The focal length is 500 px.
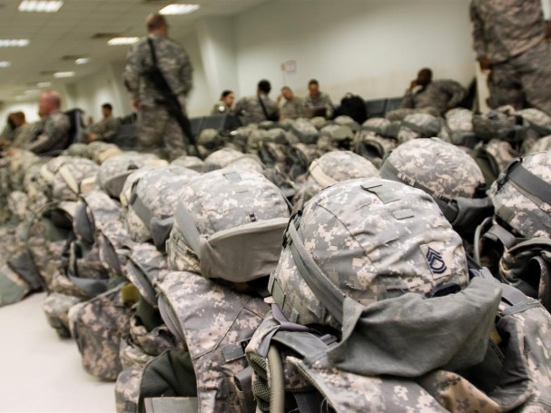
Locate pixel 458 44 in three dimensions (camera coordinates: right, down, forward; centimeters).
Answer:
(261, -231, 711)

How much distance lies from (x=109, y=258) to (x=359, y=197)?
1.70 m

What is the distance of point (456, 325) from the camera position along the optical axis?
0.92m

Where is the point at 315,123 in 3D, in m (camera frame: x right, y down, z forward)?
(0.47, -0.97, 5.86)

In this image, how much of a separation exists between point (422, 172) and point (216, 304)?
866 millimetres

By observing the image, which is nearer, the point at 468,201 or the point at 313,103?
the point at 468,201

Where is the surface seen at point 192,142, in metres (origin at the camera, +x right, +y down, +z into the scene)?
(-0.86, -0.67, 5.22)

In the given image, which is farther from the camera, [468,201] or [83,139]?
[83,139]

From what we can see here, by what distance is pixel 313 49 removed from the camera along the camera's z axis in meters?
9.54

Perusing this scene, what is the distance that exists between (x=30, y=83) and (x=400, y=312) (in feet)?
64.1

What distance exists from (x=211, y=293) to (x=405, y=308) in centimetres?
79

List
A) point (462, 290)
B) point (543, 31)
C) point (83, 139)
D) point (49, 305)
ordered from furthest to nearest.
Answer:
point (83, 139), point (543, 31), point (49, 305), point (462, 290)

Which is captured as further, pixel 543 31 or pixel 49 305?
pixel 543 31

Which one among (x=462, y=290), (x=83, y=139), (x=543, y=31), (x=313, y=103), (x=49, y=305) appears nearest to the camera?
(x=462, y=290)

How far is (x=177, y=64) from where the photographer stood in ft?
16.3

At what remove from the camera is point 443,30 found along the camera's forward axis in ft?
23.9

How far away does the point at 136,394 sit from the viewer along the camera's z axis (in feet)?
5.98

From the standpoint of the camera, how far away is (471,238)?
179cm

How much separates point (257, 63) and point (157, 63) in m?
6.17

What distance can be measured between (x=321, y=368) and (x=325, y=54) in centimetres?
899

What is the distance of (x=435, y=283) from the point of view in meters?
1.04

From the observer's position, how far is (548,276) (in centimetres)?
128

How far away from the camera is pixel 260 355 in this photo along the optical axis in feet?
3.55
